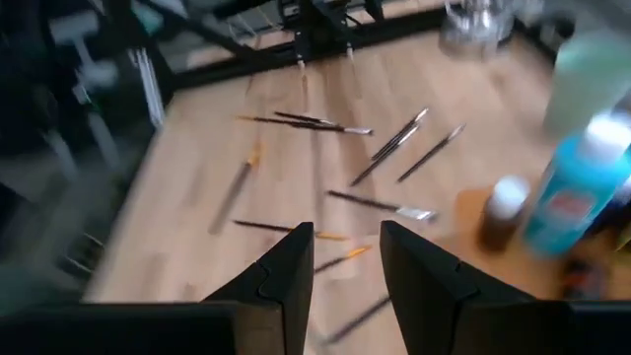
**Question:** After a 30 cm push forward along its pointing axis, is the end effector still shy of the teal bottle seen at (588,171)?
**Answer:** nope

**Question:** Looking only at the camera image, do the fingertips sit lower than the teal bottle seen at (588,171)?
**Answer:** yep

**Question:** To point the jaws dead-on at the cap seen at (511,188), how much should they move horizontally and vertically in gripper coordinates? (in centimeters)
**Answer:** right: 15.6 cm, down: 5.3 cm

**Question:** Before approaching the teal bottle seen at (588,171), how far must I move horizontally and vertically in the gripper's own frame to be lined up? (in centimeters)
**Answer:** right: 18.7 cm, down: 2.3 cm

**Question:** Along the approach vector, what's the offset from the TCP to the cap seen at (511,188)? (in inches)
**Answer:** 6.5 in

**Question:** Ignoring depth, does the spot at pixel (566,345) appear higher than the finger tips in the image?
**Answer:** nope

